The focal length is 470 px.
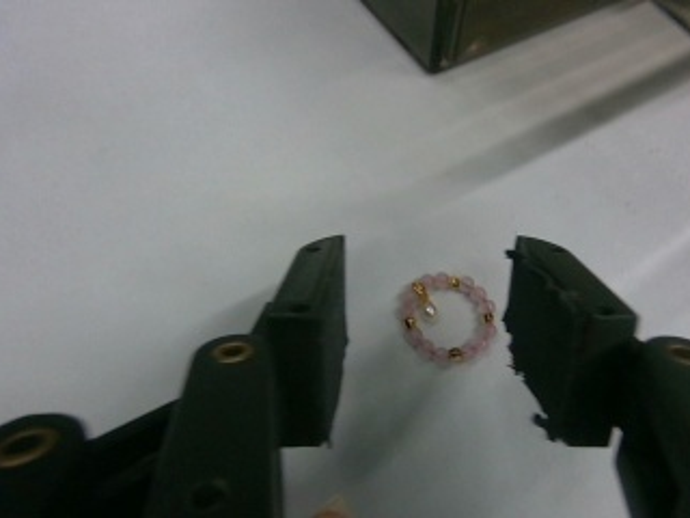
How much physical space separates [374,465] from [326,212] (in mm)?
75

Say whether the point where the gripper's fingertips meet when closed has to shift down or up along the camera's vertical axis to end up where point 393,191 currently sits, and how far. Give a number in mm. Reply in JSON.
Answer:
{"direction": "up", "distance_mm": 30}

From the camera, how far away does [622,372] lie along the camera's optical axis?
72mm

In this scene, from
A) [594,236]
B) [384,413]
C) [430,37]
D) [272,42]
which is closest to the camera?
[384,413]

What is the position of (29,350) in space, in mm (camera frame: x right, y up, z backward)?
(-84, -25, -132)

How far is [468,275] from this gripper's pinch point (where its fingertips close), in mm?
31

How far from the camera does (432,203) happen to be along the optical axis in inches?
5.90

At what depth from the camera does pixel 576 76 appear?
176mm

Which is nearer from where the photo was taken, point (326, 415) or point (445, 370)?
point (326, 415)

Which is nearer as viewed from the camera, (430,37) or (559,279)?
(559,279)

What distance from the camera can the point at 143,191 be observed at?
156 millimetres

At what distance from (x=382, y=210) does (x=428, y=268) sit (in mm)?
25

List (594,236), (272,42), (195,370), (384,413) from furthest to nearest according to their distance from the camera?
(272,42) > (594,236) > (384,413) > (195,370)

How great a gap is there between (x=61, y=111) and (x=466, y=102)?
14.5 cm

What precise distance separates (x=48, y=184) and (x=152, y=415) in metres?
0.121

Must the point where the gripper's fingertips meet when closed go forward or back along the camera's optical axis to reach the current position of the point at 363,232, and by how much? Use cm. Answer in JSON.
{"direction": "forward", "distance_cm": 3.4}

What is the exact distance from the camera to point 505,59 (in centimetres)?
18.1

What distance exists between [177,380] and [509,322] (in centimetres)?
8.6

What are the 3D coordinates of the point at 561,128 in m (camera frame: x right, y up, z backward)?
(0.079, 0.048, -0.164)

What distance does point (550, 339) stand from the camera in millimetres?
80

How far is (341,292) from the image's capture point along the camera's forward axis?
10.0 centimetres

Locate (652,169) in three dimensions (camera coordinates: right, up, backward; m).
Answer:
(0.108, 0.031, -0.154)

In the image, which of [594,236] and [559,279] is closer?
[559,279]

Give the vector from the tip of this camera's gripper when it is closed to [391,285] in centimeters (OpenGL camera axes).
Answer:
(-0.6, 0.0, -2.5)

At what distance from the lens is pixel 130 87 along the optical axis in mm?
178

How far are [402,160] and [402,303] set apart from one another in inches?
2.06

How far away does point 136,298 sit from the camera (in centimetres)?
13.8
